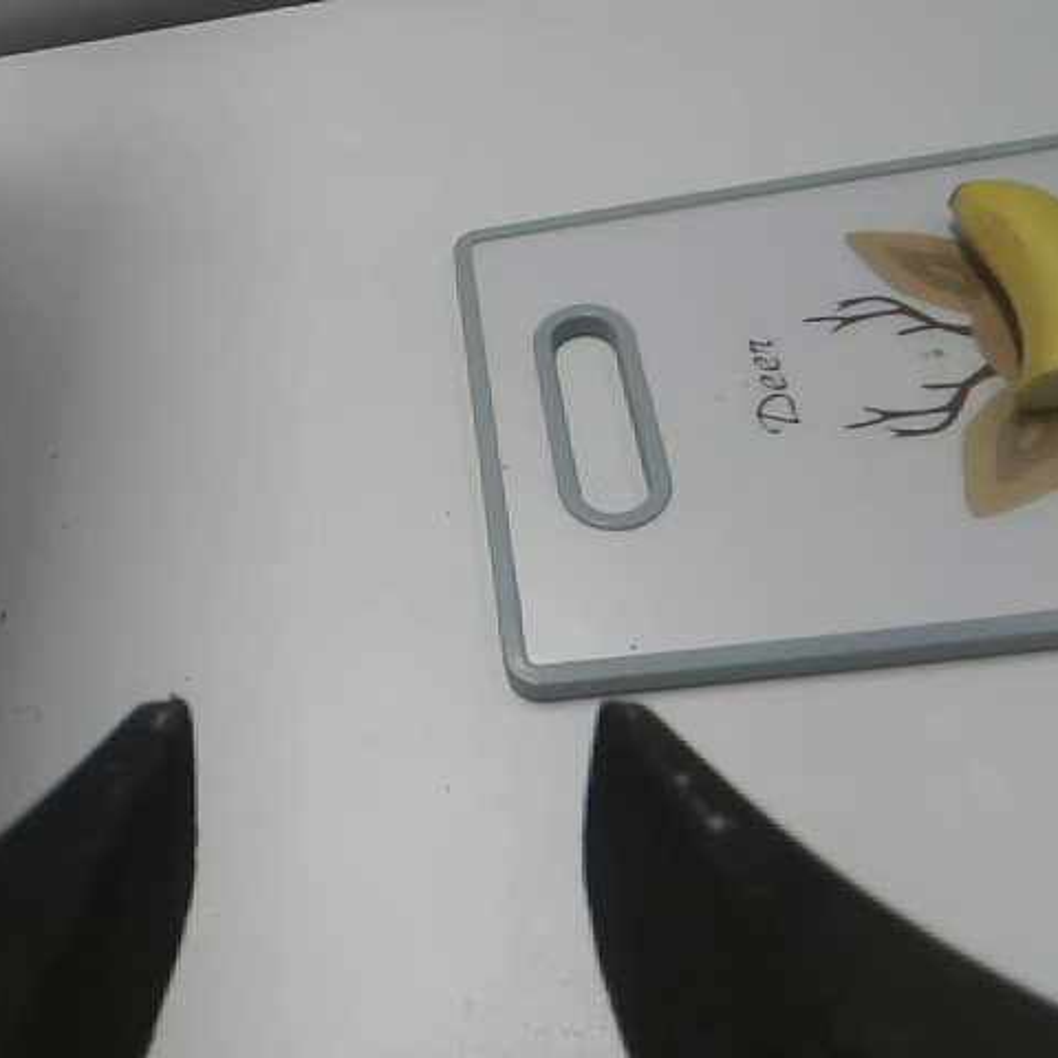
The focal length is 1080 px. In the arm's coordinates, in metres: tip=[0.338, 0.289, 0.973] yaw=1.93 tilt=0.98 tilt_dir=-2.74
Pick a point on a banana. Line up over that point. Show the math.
Banana: pixel (1021, 261)
Spot straight below the gripper: below the image
Offset right in the image ≈ 0.218 m
Offset up in the image ≈ 0.254 m
Image right, in the arm's axes = (cos(yaw), sin(yaw)) = (cos(1.93), sin(1.93)) = (-0.352, 0.936)
Image up, in the arm's axes = (-sin(yaw), cos(yaw)) = (-0.936, -0.352)
Move = offset right × image right + offset up × image up = 0.218 × (-0.352, 0.936) + 0.254 × (-0.936, -0.352) = (-0.314, 0.115) m
Target = tip + move = (0.338, 0.289) + (-0.314, 0.115) = (0.024, 0.404) m
Distance to move = √((-0.314)² + 0.115²) = 0.334 m
Lined up before moving (within 0.02 m)? 0.334 ≥ 0.02, so no
